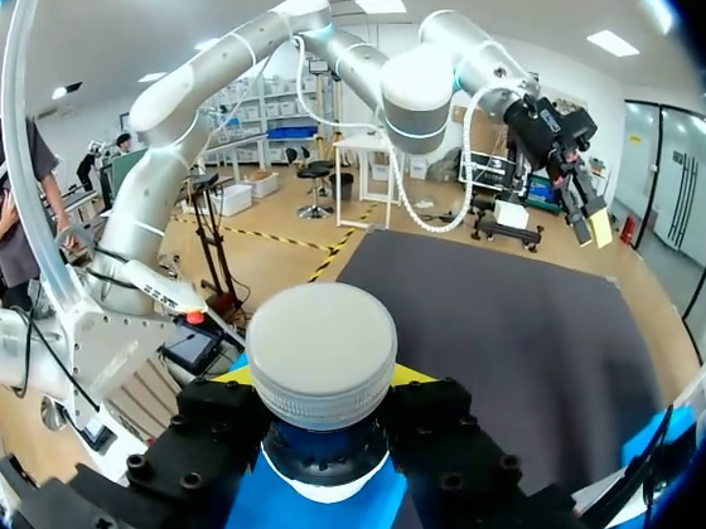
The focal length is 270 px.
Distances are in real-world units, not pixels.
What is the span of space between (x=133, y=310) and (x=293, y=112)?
419.1 centimetres

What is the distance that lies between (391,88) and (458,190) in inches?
133.84

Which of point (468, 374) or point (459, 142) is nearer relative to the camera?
point (468, 374)

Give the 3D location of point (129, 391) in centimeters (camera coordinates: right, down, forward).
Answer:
(-38.9, 22.6, 30.4)

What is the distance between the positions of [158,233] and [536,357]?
632 millimetres

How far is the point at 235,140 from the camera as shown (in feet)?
8.130

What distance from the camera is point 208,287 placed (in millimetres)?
1492

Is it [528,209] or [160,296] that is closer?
[160,296]

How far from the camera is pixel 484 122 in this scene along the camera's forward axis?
115.64 inches

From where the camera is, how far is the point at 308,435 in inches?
3.31

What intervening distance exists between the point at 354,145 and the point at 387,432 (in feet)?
6.694

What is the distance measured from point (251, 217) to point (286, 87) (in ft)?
8.346

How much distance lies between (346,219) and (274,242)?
0.720 metres

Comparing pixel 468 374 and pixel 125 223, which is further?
pixel 125 223

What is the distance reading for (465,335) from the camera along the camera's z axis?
339 mm

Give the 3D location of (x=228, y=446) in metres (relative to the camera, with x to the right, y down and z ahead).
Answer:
(-0.037, 0.057, 0.062)

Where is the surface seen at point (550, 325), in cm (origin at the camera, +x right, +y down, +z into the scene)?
(33.0, 10.0, 34.6)

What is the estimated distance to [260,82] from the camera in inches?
136.76

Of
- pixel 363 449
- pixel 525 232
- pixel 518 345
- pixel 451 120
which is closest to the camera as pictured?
pixel 363 449

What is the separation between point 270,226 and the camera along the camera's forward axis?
7.487 ft

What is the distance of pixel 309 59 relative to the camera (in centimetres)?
327.7

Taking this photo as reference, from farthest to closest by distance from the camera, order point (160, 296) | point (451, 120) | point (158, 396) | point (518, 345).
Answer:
point (451, 120) → point (158, 396) → point (160, 296) → point (518, 345)

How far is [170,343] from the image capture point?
743 millimetres
